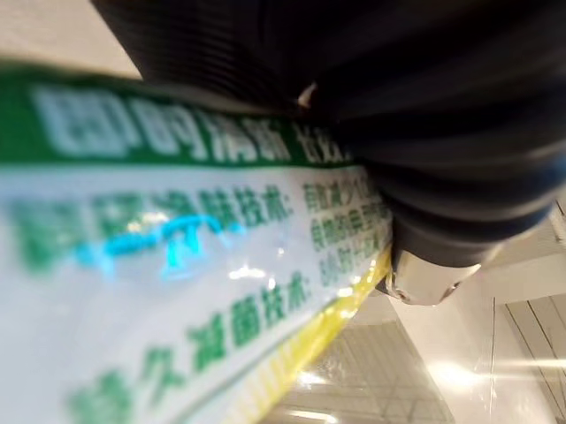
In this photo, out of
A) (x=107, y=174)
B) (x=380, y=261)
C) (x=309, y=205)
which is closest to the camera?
(x=107, y=174)

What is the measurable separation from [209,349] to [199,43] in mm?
64

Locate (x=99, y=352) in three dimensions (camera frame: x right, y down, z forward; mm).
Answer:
(-27, 19, 38)

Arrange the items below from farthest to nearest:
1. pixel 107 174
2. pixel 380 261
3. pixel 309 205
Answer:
1. pixel 380 261
2. pixel 309 205
3. pixel 107 174

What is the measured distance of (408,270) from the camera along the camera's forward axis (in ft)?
0.31

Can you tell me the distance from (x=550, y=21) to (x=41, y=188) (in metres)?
0.07

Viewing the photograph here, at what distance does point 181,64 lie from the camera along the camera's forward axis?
65mm

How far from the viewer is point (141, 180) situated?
4.3cm

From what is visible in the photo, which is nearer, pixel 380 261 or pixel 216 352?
pixel 216 352

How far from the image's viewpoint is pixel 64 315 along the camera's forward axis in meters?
0.04

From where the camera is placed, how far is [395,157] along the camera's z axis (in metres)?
0.06

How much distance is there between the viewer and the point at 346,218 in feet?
0.23

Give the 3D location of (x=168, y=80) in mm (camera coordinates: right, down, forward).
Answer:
(-32, -37, 70)

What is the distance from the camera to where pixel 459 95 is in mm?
49

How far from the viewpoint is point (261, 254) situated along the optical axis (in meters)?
0.05

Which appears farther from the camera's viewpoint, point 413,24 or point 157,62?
point 157,62

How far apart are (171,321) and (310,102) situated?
58 millimetres

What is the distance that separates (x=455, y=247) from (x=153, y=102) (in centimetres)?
8.4

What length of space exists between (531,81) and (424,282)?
0.07 m

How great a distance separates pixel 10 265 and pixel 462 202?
0.08 metres

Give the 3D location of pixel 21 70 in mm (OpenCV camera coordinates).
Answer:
(-38, -21, 37)

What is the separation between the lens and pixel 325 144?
0.07m

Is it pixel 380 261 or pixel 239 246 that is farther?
pixel 380 261
